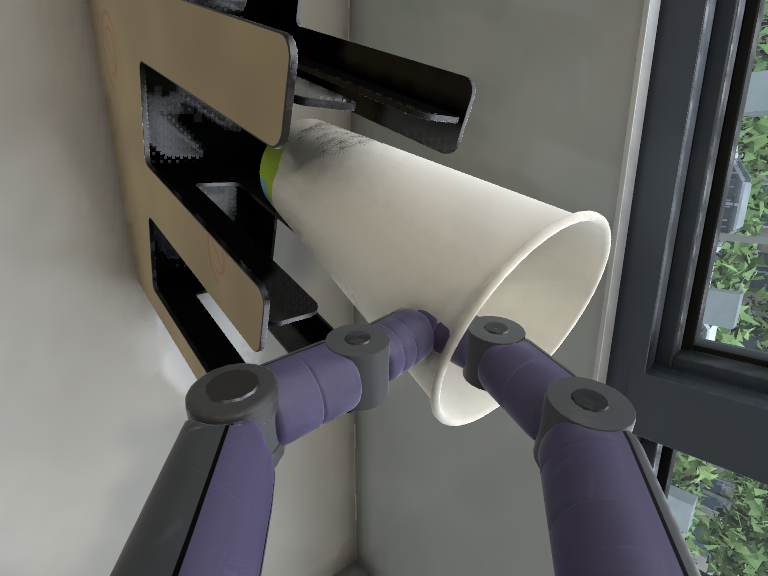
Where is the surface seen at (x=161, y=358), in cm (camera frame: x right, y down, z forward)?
(-21.0, 6.7, 38.8)

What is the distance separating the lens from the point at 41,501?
0.34 metres

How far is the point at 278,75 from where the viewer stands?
14.3 cm

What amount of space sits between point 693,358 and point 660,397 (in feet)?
0.14

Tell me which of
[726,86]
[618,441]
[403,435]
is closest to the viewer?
[618,441]

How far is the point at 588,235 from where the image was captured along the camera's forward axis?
0.15m

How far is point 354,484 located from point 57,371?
0.41 m

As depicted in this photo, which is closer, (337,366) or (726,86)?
(337,366)

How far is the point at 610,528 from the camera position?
0.198ft

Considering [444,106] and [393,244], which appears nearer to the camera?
[393,244]

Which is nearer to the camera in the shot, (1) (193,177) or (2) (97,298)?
(1) (193,177)

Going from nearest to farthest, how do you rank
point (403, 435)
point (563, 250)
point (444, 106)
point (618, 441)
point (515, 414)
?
1. point (618, 441)
2. point (515, 414)
3. point (563, 250)
4. point (444, 106)
5. point (403, 435)

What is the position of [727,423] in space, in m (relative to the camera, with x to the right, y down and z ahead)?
(0.236, 0.093, 0.283)

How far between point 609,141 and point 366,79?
0.578 feet

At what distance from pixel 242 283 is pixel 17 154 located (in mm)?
237

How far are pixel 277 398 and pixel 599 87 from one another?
12.35 inches

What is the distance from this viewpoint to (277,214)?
0.30 meters

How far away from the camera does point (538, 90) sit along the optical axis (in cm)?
32.1

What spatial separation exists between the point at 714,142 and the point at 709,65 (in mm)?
51

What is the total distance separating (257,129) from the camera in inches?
6.31

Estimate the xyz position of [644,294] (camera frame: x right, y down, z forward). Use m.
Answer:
(0.195, 0.005, 0.308)

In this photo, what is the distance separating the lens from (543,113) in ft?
1.05

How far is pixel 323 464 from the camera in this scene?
1.821 ft
